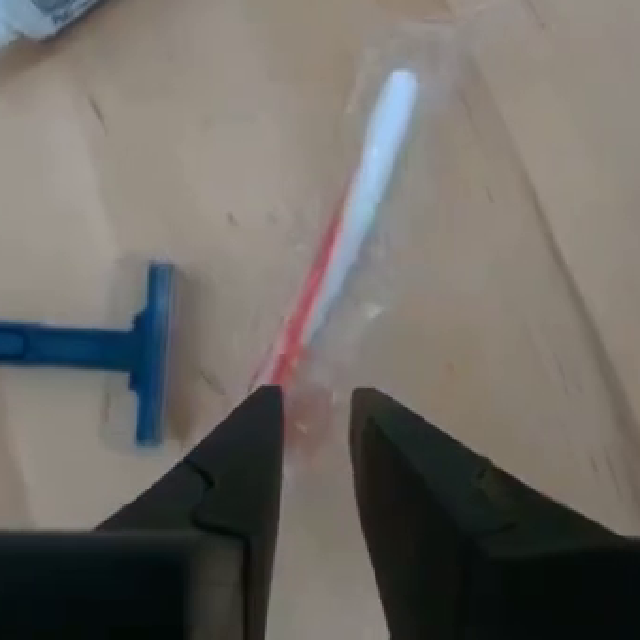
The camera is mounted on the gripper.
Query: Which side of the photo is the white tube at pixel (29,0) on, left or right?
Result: left
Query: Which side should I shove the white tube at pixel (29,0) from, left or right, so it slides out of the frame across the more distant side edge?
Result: left
